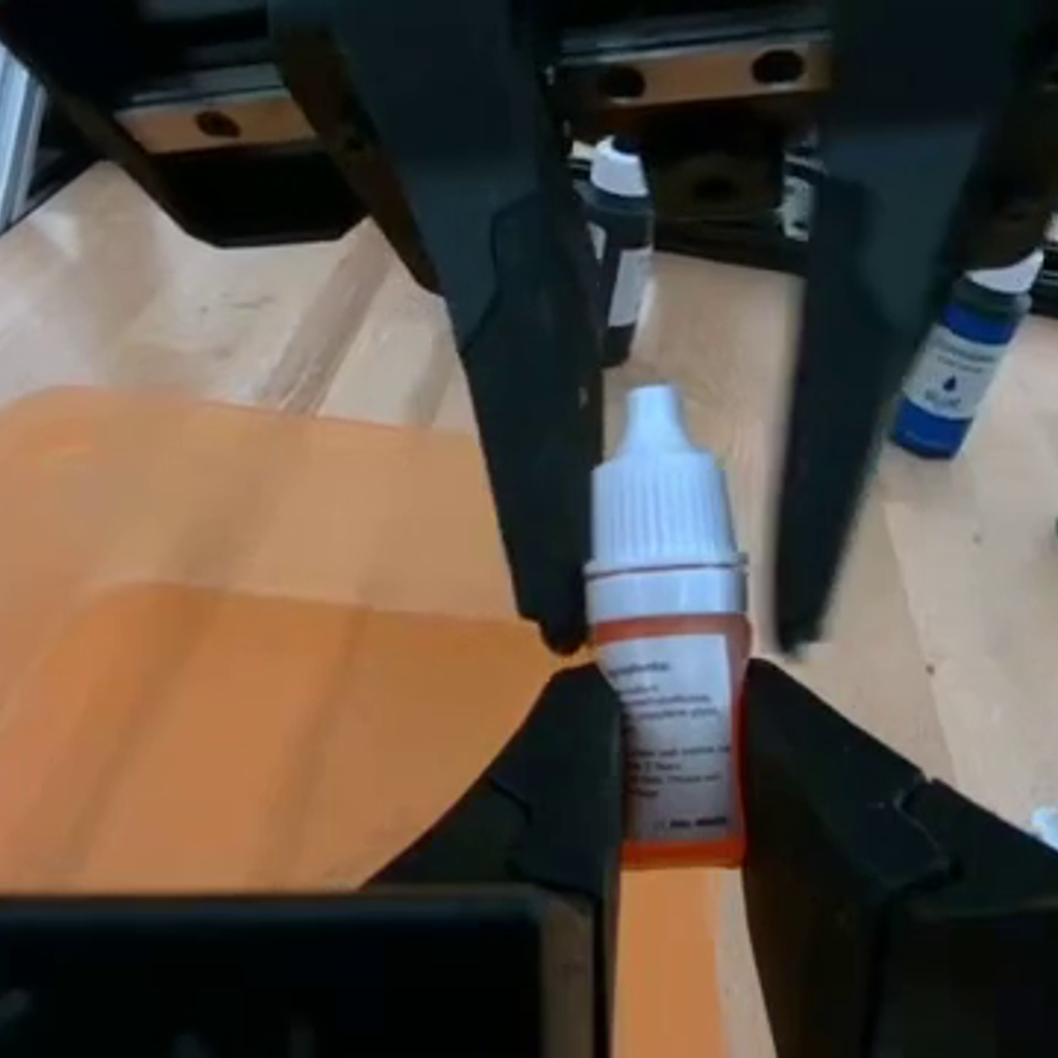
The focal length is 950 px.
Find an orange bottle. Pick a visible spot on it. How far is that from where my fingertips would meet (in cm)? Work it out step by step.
Where the fingertips would meet: pixel (672, 695), depth ≈ 10.9 cm
Orange bottle: pixel (668, 592), depth ≈ 9.5 cm
Forward = object depth - fingertip depth = 9.5 - 10.9 = -1.4 cm
Right of the fingertips ≈ -0.2 cm
Down from the fingertips ≈ -1.3 cm
Total distance = sqrt(forward^2 + right^2 + down^2) = sqrt((-1.4)^2 + (-0.2)^2 + (-1.3)^2) = 1.9 cm
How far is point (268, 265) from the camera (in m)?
0.462
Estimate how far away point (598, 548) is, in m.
0.100
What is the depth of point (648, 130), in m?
0.133
